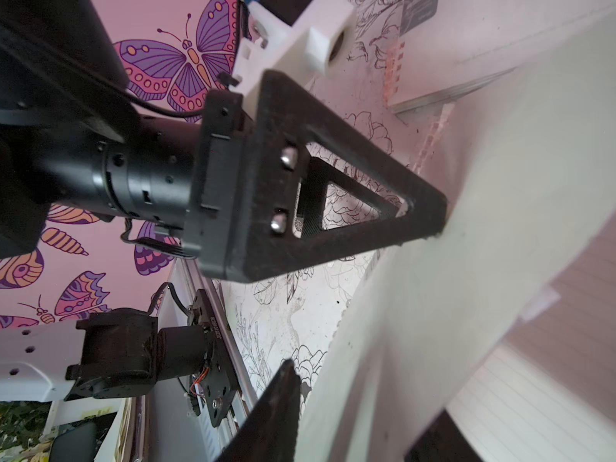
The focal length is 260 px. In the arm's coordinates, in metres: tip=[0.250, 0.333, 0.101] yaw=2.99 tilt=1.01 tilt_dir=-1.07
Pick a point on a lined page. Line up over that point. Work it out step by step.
Lined page: at (577, 392)
Where the gripper would land: (452, 349)
Error right in the picture ~ 0.055 m
Error up in the picture ~ -0.012 m
Picture right, in the arm's axes = (cos(yaw), sin(yaw)) = (cos(2.99), sin(2.99)) = (-0.989, 0.151)
Picture up, in the arm's axes = (-sin(yaw), cos(yaw)) = (-0.151, -0.989)
Move = error right * picture right + error up * picture up = 0.055 * (-0.989, 0.151) + (-0.012) * (-0.151, -0.989) = (-0.053, 0.020) m
New position = tip + move = (0.250, 0.333) + (-0.053, 0.020) = (0.197, 0.353) m
Distance to move = sqrt((-0.053)**2 + 0.020**2) = 0.057 m
Lined up before moving (within 0.02 m)? 0.057 >= 0.02, so no
